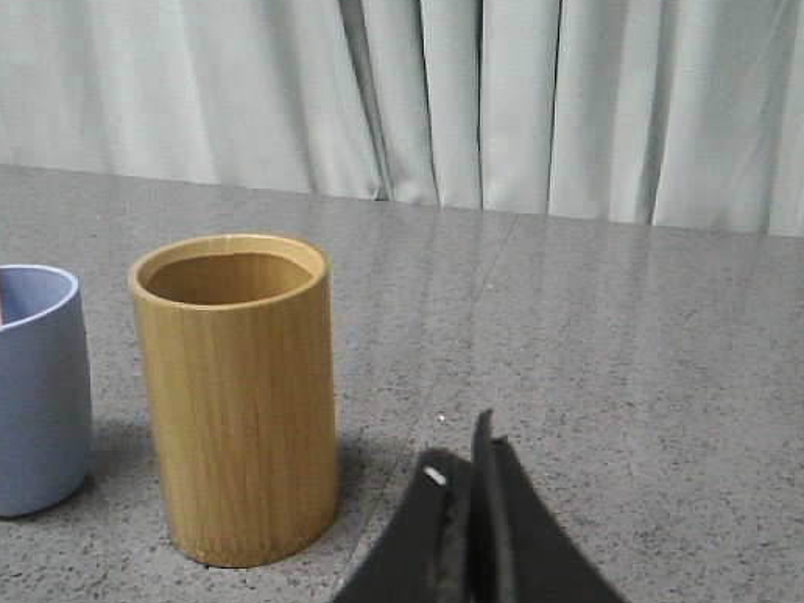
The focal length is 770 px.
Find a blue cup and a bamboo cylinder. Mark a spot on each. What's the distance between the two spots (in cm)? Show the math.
Blue cup: at (17, 385), depth ≈ 34.1 cm
Bamboo cylinder: at (237, 394), depth ≈ 30.9 cm
Difference across the image ≈ 10.5 cm
Depth difference = 34.1 − 30.9 = 3.2 cm
Straight-line distance = √(difference across the image² + depth difference²) = √(10.5² + 3.2²) = 11.0 cm
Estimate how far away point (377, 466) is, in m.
0.415
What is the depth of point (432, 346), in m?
0.543
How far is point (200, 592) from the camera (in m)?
0.333
